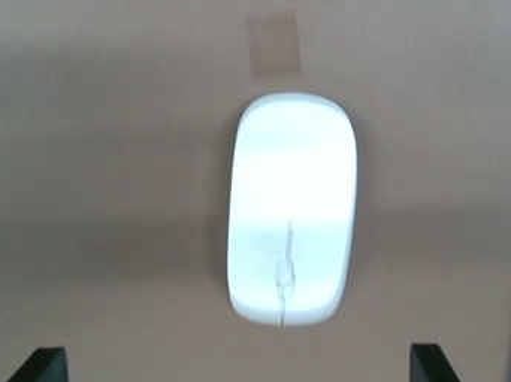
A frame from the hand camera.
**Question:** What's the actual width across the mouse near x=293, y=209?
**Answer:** 6.1cm

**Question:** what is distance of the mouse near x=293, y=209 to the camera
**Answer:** 28.2cm

